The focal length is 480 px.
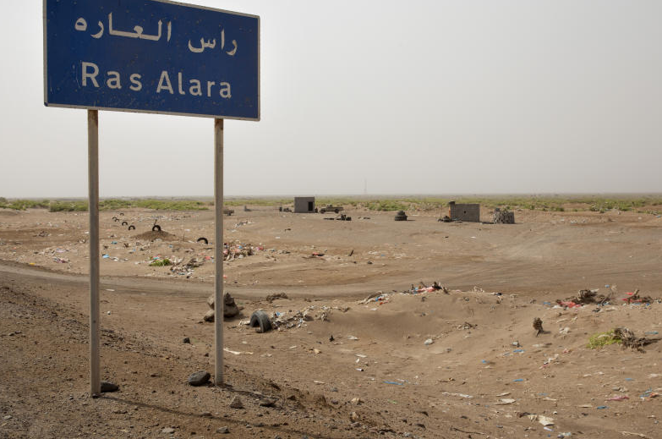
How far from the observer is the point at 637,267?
17673mm

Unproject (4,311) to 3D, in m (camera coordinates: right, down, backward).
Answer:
(-4.23, 1.19, -6.23)

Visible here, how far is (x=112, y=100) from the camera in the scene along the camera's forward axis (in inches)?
159

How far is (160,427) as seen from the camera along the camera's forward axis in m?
3.45

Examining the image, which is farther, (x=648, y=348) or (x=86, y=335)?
(x=648, y=348)

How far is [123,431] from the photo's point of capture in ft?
11.0

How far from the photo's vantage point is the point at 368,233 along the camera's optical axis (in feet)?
96.9

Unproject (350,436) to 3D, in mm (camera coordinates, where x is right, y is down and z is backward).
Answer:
(147, 1656, -3709)

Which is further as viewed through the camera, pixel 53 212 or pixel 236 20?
pixel 53 212

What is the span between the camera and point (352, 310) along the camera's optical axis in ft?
35.0

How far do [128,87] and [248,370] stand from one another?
4.09m

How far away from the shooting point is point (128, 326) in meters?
9.02

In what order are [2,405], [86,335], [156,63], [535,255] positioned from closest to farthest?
[2,405] → [156,63] → [86,335] → [535,255]

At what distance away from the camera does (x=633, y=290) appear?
44.7 ft

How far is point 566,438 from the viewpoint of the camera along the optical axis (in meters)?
5.21

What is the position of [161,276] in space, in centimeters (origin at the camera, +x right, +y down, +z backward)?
(-579, 194, -1646)

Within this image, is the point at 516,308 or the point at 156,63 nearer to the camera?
the point at 156,63

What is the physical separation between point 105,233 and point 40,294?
59.5ft

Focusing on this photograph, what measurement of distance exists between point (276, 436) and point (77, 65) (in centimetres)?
332

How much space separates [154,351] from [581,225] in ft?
106

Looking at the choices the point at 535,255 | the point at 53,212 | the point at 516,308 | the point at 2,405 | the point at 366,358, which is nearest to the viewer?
the point at 2,405

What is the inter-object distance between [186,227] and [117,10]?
102 ft

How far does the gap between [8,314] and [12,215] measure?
46333mm
